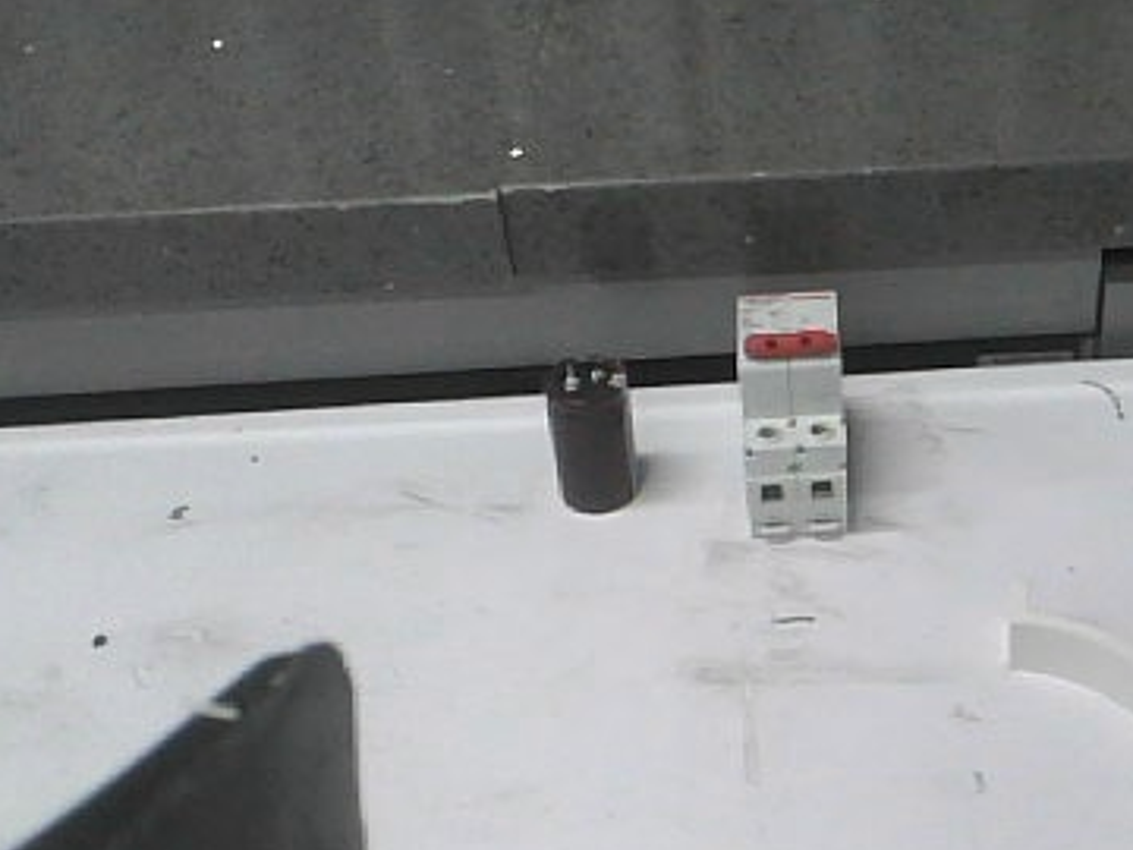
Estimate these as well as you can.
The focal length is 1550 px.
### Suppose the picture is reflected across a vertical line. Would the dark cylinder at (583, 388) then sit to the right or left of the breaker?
right

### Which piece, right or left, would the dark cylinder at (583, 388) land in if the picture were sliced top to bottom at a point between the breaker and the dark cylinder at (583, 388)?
left

